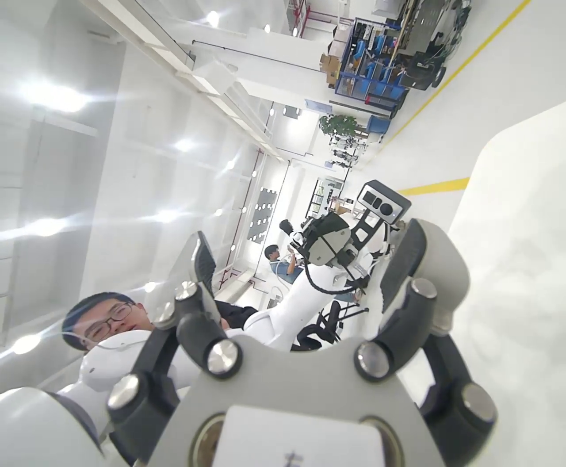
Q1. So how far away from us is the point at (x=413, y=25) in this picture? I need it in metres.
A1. 2.932

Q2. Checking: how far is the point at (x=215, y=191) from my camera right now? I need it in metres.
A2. 6.401

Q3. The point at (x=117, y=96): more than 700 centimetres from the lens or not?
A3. No.

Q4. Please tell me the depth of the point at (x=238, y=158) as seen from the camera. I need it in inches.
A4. 275.0

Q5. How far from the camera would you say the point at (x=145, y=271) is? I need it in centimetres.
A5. 496.1

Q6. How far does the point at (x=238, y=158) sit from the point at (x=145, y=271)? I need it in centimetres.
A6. 438.0

